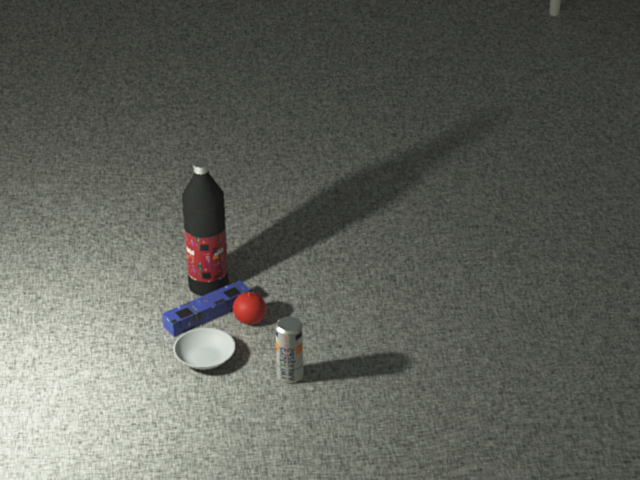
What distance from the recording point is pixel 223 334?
316.0 cm

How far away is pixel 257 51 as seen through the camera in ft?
13.756

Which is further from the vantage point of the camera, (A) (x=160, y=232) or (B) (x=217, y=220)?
(A) (x=160, y=232)

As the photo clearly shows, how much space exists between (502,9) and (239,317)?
1.593 m

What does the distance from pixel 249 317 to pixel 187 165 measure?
66.3 centimetres

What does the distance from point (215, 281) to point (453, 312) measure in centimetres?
51.1

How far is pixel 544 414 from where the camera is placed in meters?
2.990

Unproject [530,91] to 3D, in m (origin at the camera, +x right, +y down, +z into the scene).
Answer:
(0.548, -0.386, 4.002)

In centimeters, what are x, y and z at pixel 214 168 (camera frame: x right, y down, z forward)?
(-25.5, -17.3, 371.8)

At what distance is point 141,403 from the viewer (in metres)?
3.028

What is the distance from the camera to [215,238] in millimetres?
3225

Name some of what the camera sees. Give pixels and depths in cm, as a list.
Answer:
- bowl (204, 348): 315.8 cm
- can (289, 349): 301.7 cm

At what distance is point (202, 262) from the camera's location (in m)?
3.253

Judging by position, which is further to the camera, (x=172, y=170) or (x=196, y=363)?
(x=172, y=170)

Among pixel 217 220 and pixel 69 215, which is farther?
pixel 69 215

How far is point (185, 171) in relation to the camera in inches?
145.99

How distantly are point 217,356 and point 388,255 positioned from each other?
1.650 feet

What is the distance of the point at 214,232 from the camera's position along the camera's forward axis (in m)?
3.215
